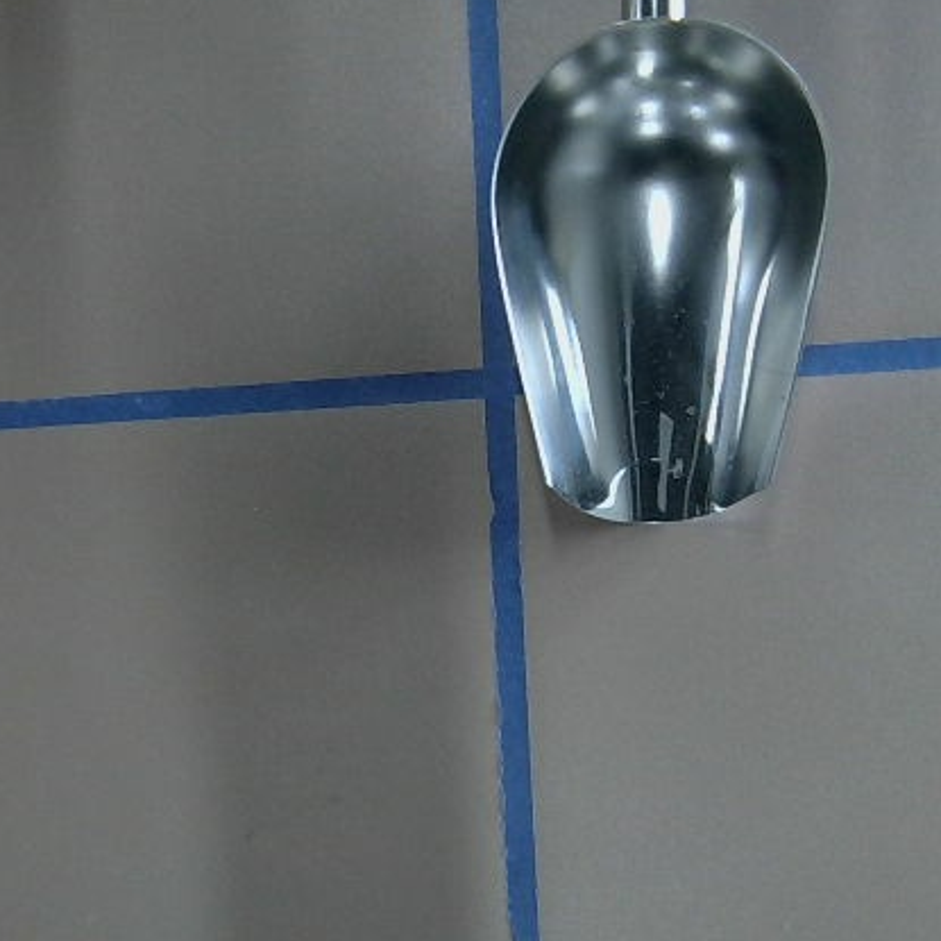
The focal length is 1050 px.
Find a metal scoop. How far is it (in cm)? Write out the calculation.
Pixel: (663, 280)
Endpoints: (495, 243), (819, 243)
Span in pixels = 819 - 495 = 324 px
Actual span: about 9.5 cm
Depth = focal length * actual span / span in pixels = 1050 * 9.5 / 324 = 30.8 cm
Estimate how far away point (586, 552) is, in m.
0.348
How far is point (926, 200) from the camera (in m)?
0.335
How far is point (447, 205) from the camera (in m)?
0.356
